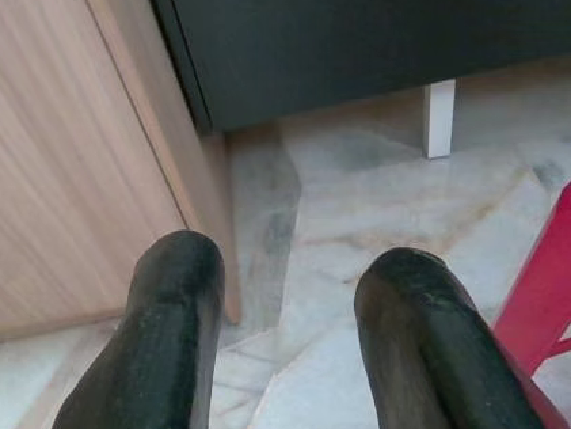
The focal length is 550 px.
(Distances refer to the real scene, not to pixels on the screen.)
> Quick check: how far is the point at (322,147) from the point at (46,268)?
Roughly 550 mm.
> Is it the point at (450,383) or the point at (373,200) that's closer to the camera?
The point at (450,383) is in front.
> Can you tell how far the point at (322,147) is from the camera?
It's about 1028 mm away.
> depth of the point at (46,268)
Approximately 655 mm.
